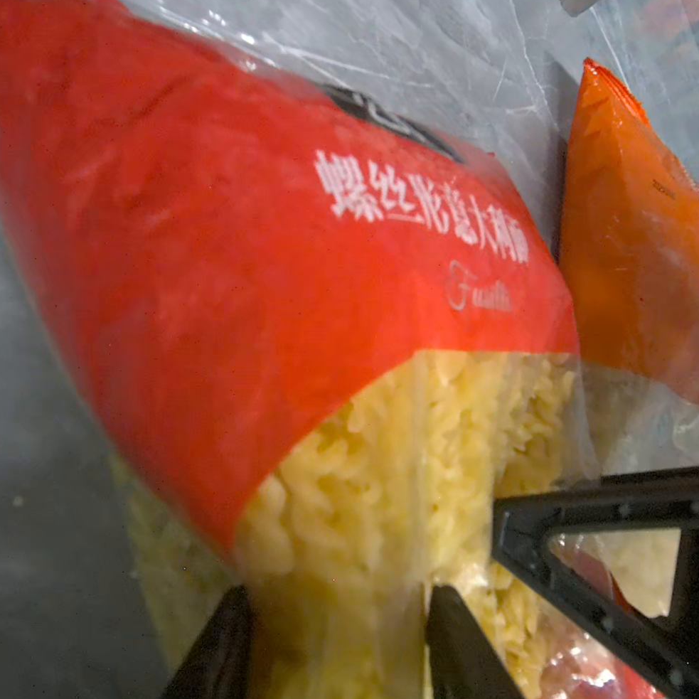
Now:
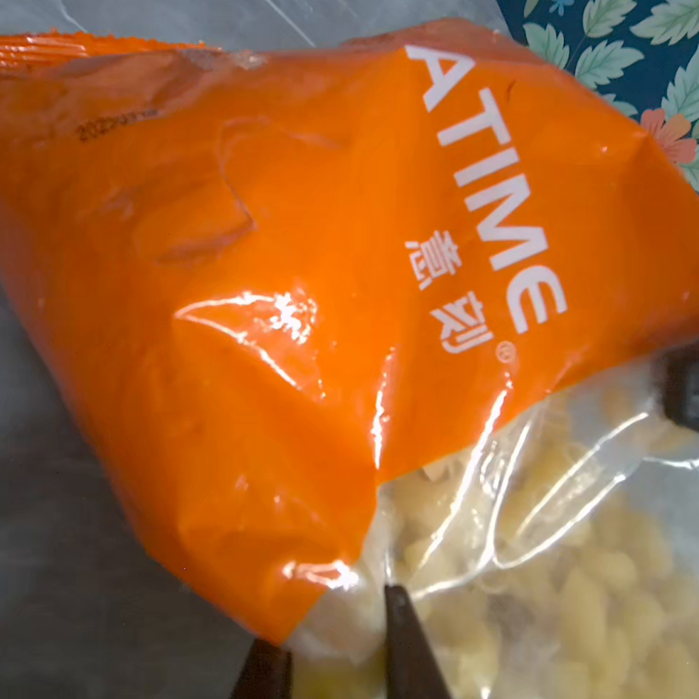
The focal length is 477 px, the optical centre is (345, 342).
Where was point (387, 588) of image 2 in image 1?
moved
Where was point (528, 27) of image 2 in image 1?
out of view
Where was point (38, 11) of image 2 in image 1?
[515, 47]
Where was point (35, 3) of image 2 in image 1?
[514, 42]
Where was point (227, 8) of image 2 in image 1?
hidden
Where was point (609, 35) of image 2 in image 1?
out of view
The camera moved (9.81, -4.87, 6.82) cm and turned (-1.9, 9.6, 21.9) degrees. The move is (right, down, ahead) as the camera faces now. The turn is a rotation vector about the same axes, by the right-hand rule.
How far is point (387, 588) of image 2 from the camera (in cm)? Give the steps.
In image 1: it moved, so can't triangulate
Depth by eye ≈ 8.8 cm
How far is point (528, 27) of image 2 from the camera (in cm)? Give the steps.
In image 1: out of view, so can't triangulate
Depth by eye ≈ 61.3 cm
